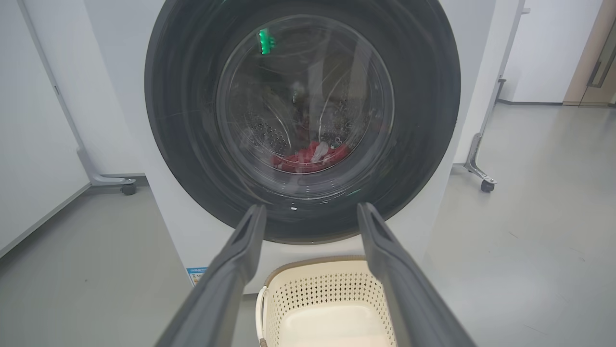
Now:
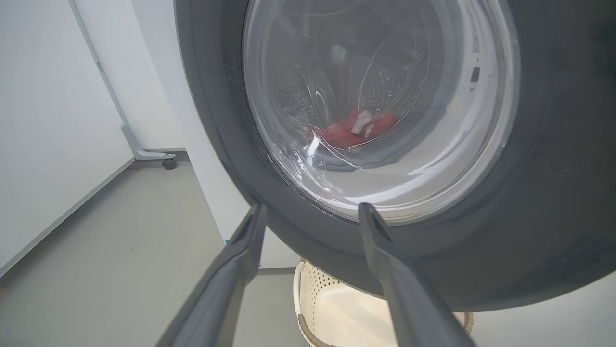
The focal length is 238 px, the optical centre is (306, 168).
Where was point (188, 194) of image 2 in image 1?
[149, 222]
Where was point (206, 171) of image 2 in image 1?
[179, 198]
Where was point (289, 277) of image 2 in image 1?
[254, 304]
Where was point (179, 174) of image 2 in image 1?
[139, 199]
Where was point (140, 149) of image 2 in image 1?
[97, 174]
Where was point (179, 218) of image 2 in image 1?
[138, 247]
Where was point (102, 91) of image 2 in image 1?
[62, 113]
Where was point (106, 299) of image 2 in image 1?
[54, 335]
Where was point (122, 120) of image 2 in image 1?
[78, 144]
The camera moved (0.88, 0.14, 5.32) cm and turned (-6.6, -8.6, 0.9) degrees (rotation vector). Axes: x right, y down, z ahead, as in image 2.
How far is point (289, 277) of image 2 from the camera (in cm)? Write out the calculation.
Match in image 1: (254, 304)
Lens distortion: small
With the camera's turn undone = (254, 304) rotated by (6.6, 8.6, -0.9) degrees = (294, 268)
Disparity in y = 268 - 277 = -9 px, too small to triangulate
Estimated depth ~ 54.2 cm
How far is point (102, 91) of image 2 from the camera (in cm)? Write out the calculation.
Match in image 1: (62, 113)
Lens distortion: too large to triangulate
Estimated depth ~ 85.2 cm
